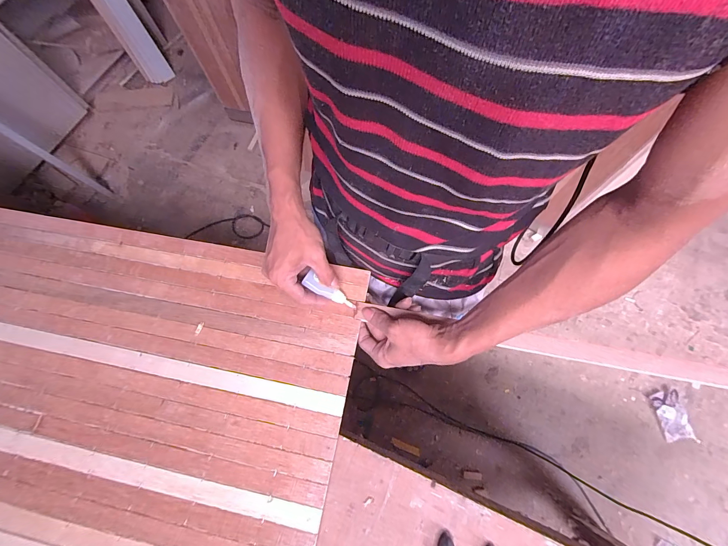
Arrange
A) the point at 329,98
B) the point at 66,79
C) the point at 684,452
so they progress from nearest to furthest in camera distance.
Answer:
the point at 329,98, the point at 684,452, the point at 66,79

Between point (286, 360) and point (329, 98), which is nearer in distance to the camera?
point (329, 98)

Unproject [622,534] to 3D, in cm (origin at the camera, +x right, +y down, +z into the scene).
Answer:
(86.9, 87.9, 108.6)

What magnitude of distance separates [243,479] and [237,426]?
6.4 centimetres

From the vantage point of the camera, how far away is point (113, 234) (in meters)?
0.540

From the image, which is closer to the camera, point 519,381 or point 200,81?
point 519,381

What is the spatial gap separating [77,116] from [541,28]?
2.294m

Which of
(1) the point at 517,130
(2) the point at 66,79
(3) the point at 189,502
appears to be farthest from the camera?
(2) the point at 66,79

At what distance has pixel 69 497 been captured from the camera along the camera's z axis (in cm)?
41.3

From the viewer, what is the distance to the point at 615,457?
1167 mm

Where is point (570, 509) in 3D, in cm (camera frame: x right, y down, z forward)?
(71.4, 82.0, 111.9)

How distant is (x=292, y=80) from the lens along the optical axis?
0.390m

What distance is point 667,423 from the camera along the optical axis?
1.188m

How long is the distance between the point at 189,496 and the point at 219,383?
136mm

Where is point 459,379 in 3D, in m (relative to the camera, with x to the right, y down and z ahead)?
(0.382, 0.427, 1.292)

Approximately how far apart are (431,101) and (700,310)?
181.1 cm

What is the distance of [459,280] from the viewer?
0.445m

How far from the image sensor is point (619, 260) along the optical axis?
11.16 inches

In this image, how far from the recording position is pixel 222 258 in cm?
51.9

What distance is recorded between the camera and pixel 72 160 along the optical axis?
163.1cm

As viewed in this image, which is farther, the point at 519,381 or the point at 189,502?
the point at 519,381

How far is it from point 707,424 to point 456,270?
1496 millimetres

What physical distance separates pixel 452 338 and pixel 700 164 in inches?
10.29
